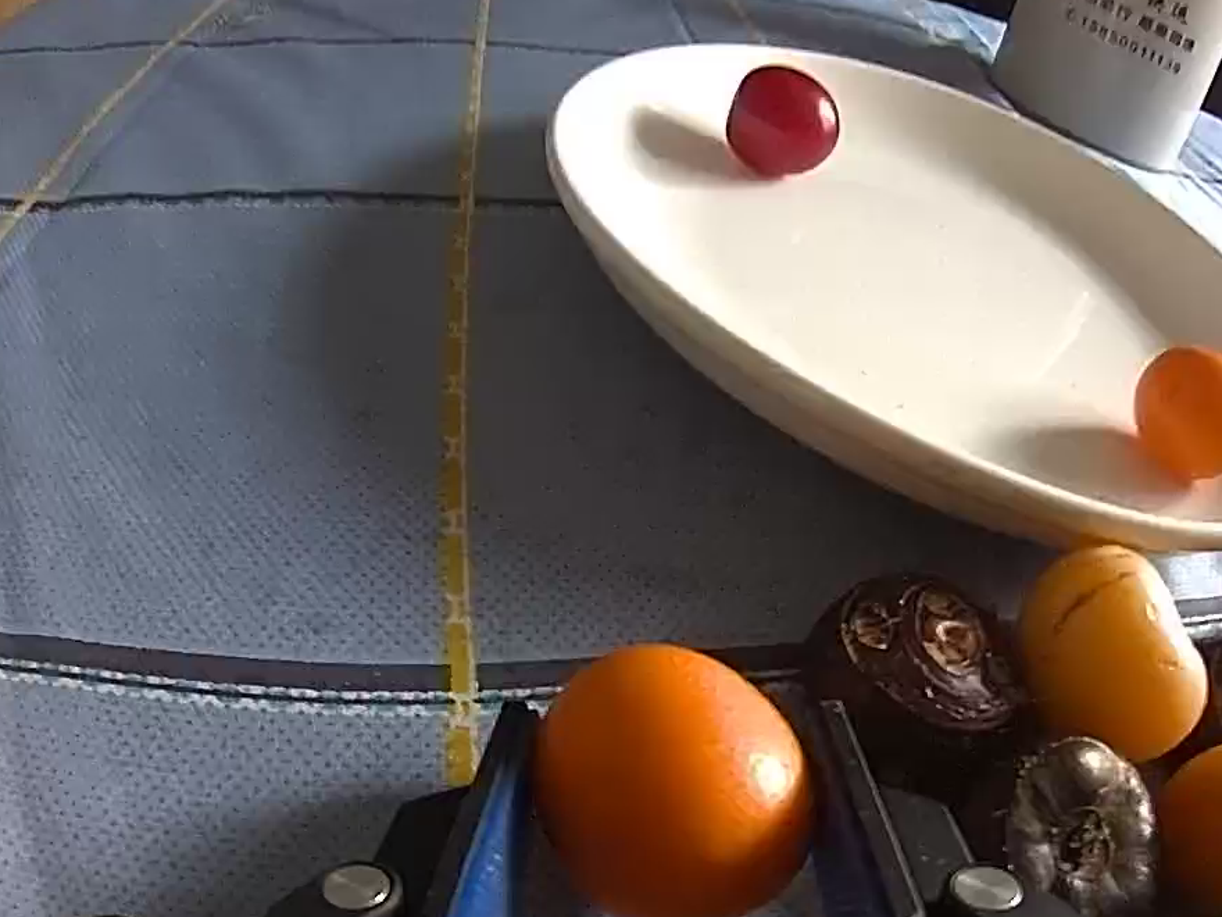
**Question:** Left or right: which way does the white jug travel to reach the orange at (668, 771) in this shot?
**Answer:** Left

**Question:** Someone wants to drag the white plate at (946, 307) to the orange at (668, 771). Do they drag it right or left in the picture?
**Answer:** Left

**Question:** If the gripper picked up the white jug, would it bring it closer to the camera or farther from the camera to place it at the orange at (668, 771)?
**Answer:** Closer

